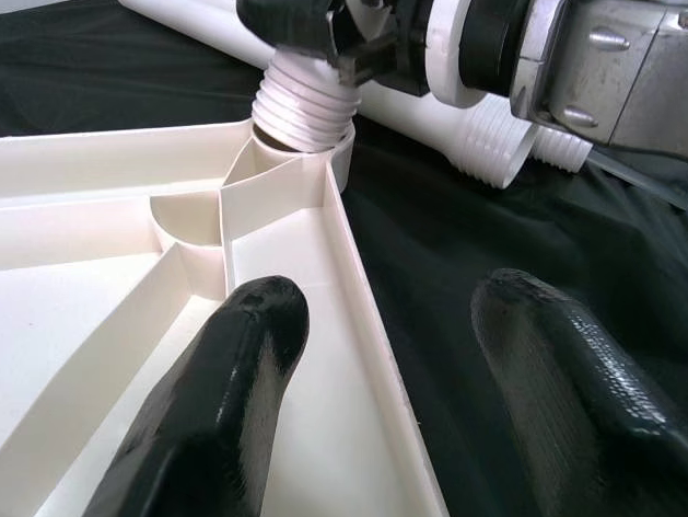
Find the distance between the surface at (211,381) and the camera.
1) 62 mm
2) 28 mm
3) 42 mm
1
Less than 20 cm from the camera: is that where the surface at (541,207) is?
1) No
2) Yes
1
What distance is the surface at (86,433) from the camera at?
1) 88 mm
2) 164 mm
2
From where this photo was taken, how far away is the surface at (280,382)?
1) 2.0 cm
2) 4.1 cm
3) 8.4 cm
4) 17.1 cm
3
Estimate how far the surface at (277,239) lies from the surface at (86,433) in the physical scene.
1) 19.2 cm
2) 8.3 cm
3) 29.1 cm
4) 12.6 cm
4
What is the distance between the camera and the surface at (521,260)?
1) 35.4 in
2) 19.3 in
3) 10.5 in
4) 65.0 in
3
